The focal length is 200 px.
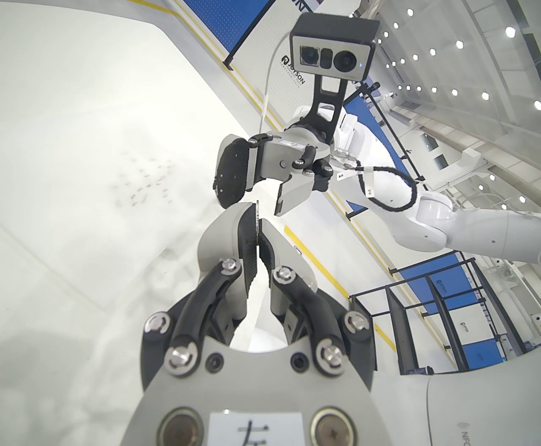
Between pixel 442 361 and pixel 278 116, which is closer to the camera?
pixel 278 116

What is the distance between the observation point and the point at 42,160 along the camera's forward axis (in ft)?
0.634

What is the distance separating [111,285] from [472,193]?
6153 mm

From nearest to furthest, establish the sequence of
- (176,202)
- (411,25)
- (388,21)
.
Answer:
(176,202) → (411,25) → (388,21)

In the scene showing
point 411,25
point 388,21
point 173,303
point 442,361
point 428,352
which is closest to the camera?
point 173,303

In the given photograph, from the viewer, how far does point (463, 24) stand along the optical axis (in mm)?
3220

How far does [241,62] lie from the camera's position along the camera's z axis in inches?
106.38

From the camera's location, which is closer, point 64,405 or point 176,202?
point 64,405

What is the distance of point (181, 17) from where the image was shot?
2.345 m

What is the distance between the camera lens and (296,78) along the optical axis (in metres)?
2.627

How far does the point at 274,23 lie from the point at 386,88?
4.697 meters

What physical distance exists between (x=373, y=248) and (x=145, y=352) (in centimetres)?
414.4

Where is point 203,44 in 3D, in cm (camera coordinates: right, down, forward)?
(-76.1, -227.9, 246.3)

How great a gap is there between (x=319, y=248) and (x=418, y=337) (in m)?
2.825

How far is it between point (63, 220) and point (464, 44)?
6.439 meters

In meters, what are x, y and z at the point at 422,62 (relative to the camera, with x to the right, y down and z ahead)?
(4.003, -4.055, 4.685)

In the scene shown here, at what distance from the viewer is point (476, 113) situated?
4.405m

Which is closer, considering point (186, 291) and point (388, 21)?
point (186, 291)

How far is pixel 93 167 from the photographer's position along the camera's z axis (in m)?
0.230

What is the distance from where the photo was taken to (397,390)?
30.5cm

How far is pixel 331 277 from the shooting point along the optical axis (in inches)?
86.67

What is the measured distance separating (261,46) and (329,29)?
3196 mm

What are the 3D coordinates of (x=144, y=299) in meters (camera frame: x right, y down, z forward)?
(-0.130, 0.084, 0.216)
